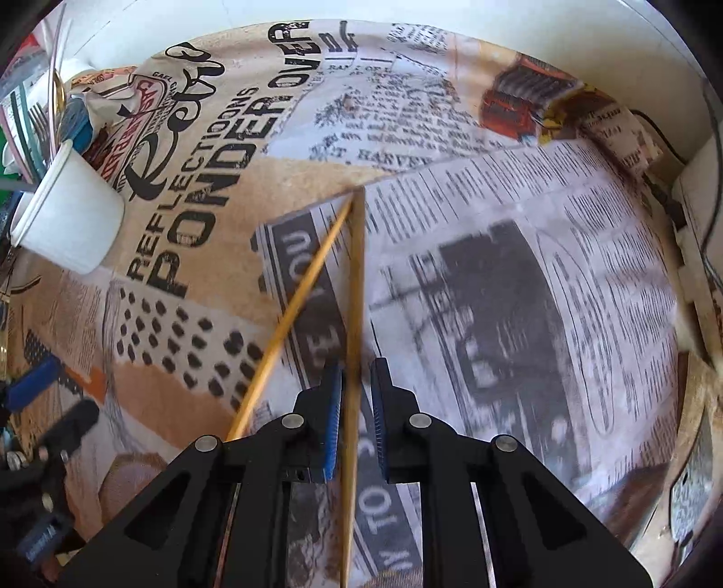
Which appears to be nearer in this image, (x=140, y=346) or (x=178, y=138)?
(x=140, y=346)

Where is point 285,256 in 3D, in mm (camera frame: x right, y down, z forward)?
(-36, -22, 145)

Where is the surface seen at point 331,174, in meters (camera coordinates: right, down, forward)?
(-0.013, -0.075, 0.158)

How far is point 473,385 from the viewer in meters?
0.118

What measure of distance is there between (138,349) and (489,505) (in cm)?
19.3

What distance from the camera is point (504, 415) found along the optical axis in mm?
112

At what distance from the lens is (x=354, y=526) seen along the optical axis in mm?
103

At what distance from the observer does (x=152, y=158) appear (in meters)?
0.190

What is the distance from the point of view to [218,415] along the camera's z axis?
0.123m

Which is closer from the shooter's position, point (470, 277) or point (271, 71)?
point (470, 277)

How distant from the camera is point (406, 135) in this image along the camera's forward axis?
0.537 ft

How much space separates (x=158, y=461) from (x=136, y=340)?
3.06 inches

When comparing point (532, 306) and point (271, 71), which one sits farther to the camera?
point (271, 71)

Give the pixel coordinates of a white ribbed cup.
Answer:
(68, 217)

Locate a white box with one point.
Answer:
(701, 181)

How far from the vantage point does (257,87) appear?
0.665 feet

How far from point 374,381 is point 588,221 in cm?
18.1

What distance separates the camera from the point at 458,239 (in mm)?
139

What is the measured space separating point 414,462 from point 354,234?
0.113m
